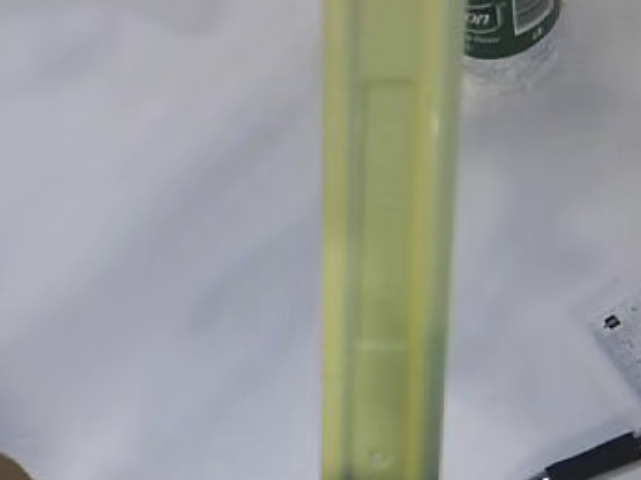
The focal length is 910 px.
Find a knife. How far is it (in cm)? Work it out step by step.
Location: (391, 253)
Opposite edges: (324, 285), (449, 285)
Apparent size = 449 - 324 = 125 px
True size ≈ 1.4 cm
Distance = focal length · true size / apparent size = 910 · 1.4 / 125 = 10.2 cm
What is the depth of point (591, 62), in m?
0.44
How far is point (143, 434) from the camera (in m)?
0.43
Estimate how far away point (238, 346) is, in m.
0.43
